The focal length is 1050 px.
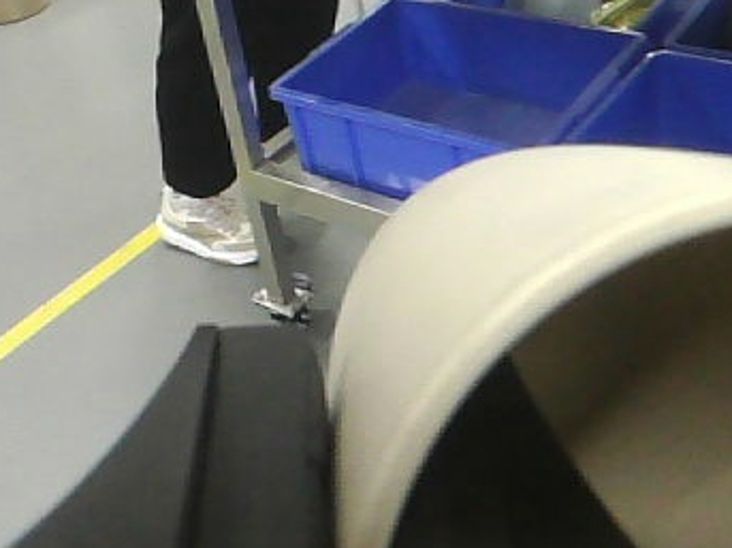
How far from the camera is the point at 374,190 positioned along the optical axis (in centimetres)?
158.3

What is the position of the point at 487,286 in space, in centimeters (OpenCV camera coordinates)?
(1.1, 0.1, 9.4)

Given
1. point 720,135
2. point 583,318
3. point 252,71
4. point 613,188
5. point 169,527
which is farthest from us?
point 252,71

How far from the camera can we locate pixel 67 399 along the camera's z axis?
1.906 m

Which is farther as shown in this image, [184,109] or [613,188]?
[184,109]

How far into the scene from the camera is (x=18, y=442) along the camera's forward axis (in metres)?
1.839

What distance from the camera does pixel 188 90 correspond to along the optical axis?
189.8 cm

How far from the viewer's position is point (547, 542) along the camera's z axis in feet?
0.277

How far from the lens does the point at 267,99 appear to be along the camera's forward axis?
6.428 feet

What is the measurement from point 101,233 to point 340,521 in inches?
90.50

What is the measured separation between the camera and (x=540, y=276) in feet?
0.291

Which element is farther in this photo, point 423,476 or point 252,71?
point 252,71

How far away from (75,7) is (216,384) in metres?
3.556

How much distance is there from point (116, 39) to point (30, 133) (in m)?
0.558

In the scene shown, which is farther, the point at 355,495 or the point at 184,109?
the point at 184,109

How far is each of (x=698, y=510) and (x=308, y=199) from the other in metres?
1.485

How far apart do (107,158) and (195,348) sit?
2564 millimetres

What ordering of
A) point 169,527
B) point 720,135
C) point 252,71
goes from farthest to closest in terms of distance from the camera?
point 252,71, point 720,135, point 169,527

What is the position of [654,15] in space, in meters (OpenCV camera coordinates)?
(0.429, -0.383, 1.545)

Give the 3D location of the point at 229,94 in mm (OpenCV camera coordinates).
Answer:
(-209, -273, 1588)

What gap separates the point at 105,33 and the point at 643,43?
7.070ft

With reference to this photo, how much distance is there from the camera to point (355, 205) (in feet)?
5.147

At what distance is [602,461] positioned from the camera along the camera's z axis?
0.159 meters
